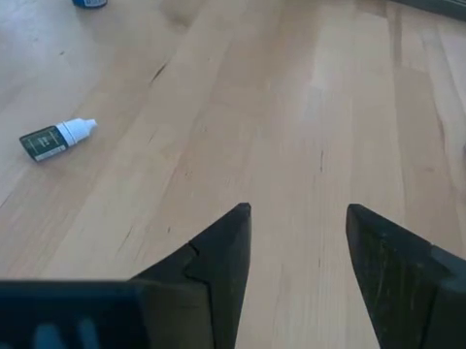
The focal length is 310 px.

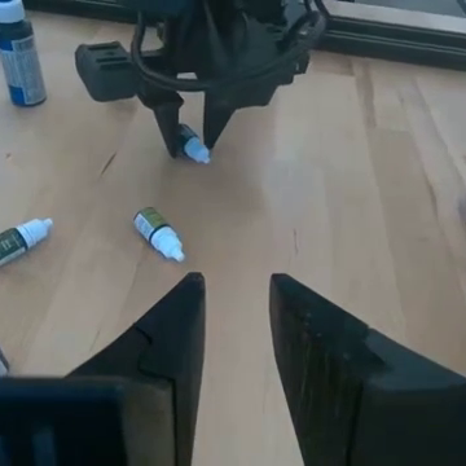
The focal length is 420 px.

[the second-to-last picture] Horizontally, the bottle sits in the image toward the left.
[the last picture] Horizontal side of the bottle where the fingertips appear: right
